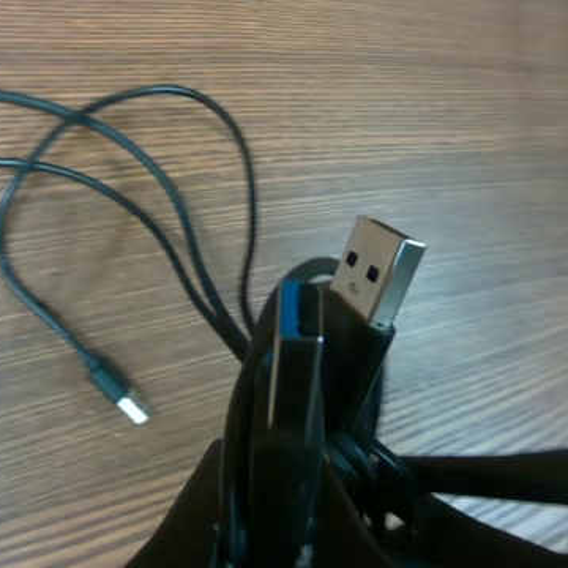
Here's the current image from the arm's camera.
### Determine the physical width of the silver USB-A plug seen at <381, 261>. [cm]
1.9

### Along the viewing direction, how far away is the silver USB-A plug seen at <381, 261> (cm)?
12.8

